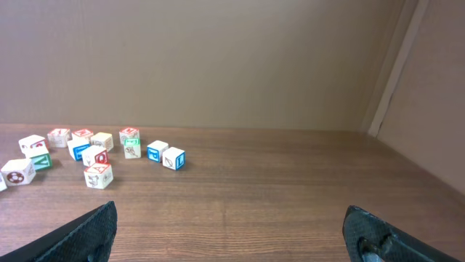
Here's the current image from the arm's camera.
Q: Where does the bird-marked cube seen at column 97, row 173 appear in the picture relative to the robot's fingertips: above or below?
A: Above.
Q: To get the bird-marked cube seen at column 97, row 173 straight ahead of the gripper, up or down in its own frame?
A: Down.
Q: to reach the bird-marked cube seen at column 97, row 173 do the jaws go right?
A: No.
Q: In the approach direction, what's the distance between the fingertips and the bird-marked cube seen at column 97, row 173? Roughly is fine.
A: 0.24 metres.
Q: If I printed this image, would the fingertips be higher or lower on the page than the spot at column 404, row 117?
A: Lower.
